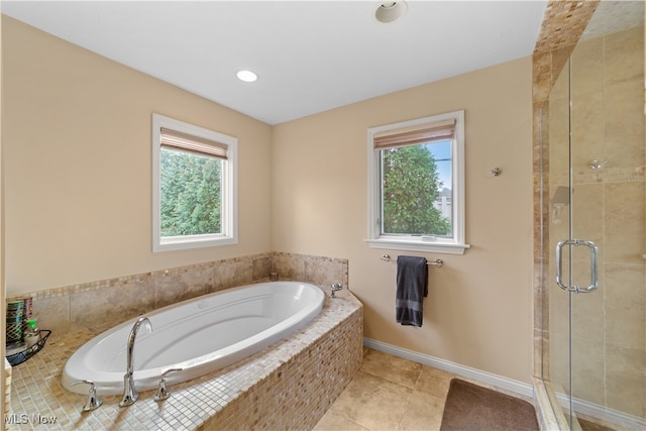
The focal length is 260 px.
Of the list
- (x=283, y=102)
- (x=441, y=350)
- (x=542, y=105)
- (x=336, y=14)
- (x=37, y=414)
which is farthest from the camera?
(x=283, y=102)

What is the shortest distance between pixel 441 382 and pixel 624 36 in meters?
2.37

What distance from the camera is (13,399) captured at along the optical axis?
111 centimetres

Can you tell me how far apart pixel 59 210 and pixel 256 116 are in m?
1.87

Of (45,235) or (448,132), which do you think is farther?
(448,132)

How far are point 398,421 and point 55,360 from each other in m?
1.97

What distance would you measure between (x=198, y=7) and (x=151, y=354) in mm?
2181

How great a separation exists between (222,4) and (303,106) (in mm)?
1269

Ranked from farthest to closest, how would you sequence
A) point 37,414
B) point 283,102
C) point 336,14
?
point 283,102
point 336,14
point 37,414

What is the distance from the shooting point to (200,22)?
5.01 ft

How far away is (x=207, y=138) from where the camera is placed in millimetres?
2482

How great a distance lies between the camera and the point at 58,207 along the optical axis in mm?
1658

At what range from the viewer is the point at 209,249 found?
98.1 inches

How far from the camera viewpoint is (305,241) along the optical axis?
2.90 metres

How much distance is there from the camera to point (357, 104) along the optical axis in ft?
8.30

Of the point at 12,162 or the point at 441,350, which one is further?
the point at 441,350

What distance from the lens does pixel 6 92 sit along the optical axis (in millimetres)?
1482

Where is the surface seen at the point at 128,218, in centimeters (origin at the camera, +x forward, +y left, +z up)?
(197, 145, -2)

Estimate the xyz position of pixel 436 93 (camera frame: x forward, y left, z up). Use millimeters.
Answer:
(2135, -920, 989)

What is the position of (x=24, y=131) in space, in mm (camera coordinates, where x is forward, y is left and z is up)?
(1539, 1742, 489)

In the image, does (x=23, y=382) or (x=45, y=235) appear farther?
(x=45, y=235)

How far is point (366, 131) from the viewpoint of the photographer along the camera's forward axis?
97.4 inches

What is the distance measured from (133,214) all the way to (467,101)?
106 inches
